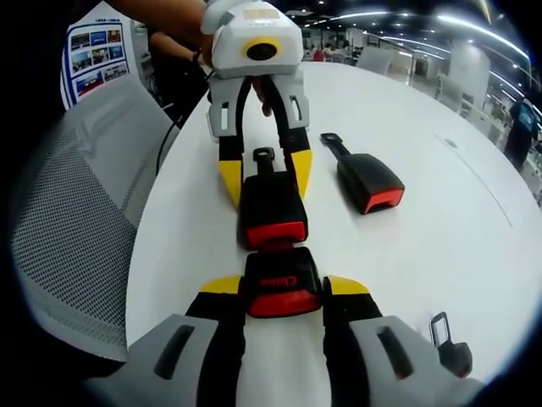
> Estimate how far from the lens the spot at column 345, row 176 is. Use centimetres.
18.1 cm
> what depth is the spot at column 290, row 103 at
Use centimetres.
15.4 cm
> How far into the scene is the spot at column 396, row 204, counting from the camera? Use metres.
0.157 m
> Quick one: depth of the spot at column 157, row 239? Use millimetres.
157 mm
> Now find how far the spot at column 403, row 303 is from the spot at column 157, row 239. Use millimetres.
238 mm
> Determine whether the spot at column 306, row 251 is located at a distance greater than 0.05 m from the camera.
Yes
